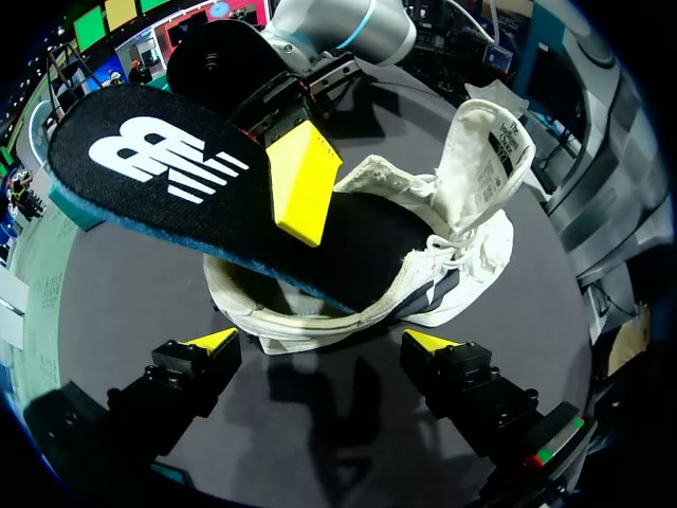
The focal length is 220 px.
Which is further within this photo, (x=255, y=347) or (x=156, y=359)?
(x=255, y=347)

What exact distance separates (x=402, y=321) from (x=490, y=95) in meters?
2.44

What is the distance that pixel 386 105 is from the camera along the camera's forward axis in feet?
1.28

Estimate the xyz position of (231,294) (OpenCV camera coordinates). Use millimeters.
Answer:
(-53, 22, 109)

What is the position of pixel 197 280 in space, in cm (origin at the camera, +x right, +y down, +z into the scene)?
(-14.8, 3.1, 21.5)

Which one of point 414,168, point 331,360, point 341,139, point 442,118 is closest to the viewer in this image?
point 331,360

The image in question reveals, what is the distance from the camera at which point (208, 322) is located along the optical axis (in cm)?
19.5

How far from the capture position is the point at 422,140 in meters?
0.33

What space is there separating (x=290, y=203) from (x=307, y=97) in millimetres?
77

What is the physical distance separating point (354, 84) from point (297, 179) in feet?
1.84

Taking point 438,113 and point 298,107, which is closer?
point 298,107

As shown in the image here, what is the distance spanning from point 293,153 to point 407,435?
0.23 meters

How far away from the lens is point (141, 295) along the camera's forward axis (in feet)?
0.67

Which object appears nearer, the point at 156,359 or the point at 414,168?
the point at 156,359

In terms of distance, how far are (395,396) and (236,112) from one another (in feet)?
0.82

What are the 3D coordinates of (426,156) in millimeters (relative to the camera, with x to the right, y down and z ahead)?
(151, -153, 307)

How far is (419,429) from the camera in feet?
0.48

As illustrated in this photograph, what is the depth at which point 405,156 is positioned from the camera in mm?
304

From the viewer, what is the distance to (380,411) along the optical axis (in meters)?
0.16

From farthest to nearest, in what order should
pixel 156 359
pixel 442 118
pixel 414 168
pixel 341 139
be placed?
pixel 442 118, pixel 341 139, pixel 414 168, pixel 156 359

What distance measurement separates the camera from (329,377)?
175 mm

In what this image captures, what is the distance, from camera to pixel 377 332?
7.61 inches

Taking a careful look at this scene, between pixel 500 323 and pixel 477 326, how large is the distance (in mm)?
36
